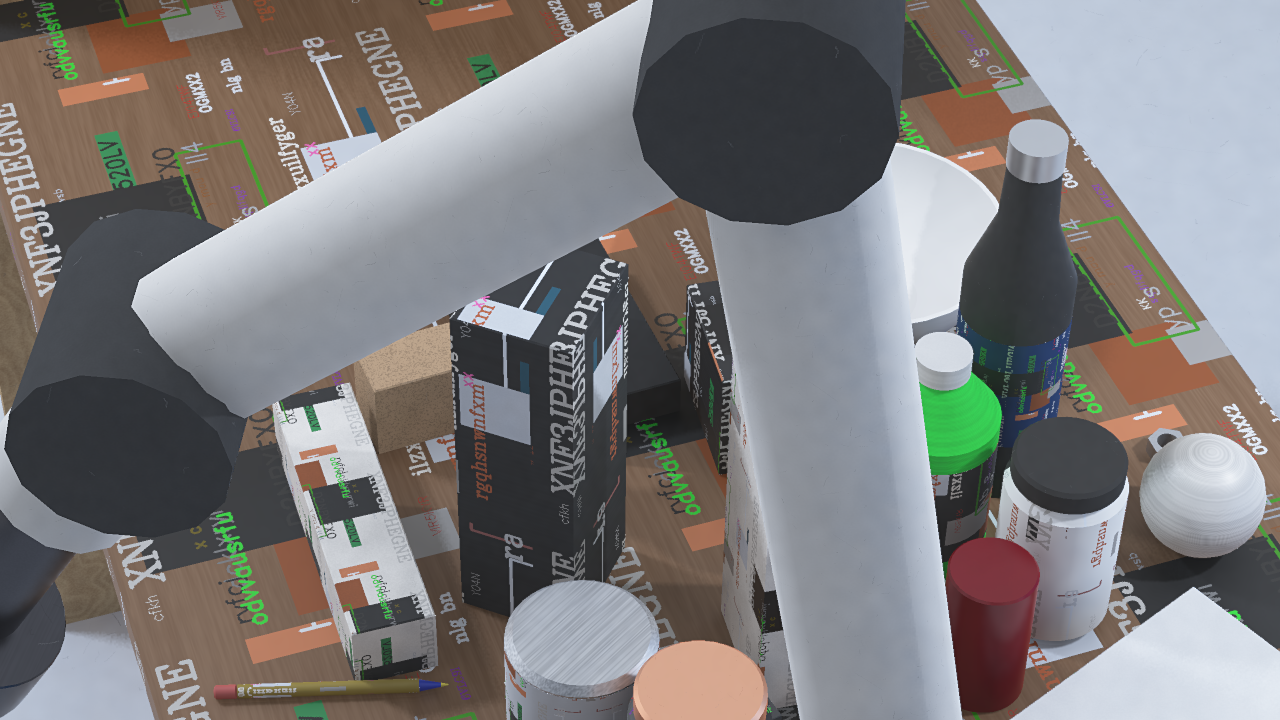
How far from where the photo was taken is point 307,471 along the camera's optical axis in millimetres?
1574

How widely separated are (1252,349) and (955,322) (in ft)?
3.250

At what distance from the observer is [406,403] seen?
5.320 feet

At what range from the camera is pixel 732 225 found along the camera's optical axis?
92.5 centimetres

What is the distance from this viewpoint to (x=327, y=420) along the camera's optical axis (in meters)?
1.602

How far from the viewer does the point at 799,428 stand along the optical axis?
97.6 centimetres

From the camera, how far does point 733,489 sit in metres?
1.479

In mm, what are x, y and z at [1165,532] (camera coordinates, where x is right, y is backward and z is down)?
(279, -1563, 91)

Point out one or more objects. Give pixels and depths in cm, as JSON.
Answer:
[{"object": "ball", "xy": [1202, 495], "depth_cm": 154.6}, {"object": "jar", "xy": [1066, 519], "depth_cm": 148.0}]

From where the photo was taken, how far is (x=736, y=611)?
4.987 feet

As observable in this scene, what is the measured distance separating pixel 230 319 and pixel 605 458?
0.545m

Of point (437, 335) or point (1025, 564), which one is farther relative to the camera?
point (437, 335)

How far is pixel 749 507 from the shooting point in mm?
1449

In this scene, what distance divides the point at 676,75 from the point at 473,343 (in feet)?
1.887

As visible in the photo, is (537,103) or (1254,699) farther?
(1254,699)

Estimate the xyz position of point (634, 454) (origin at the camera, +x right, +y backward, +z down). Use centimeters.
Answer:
(-0.3, -164.3, 5.3)

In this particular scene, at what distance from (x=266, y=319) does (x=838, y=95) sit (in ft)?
0.728

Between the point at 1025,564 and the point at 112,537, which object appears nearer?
the point at 112,537
